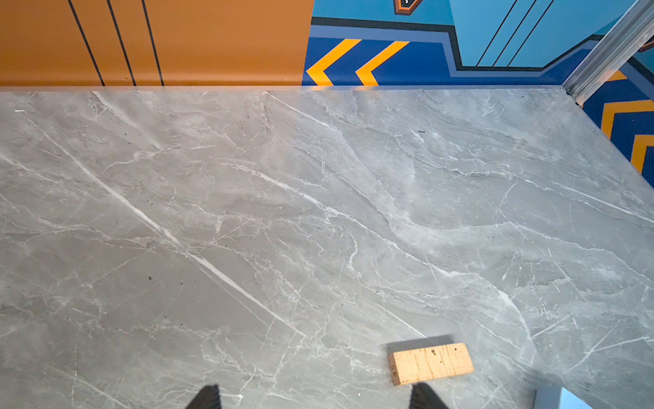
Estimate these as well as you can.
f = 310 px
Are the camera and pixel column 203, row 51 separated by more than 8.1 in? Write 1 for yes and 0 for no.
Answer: 1
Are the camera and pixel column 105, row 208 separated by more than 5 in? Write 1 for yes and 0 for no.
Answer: 1
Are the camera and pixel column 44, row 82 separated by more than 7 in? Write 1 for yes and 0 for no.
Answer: 1
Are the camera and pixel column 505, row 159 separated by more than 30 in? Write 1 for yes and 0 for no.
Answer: 0
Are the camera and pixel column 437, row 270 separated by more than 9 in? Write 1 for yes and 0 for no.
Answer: 1
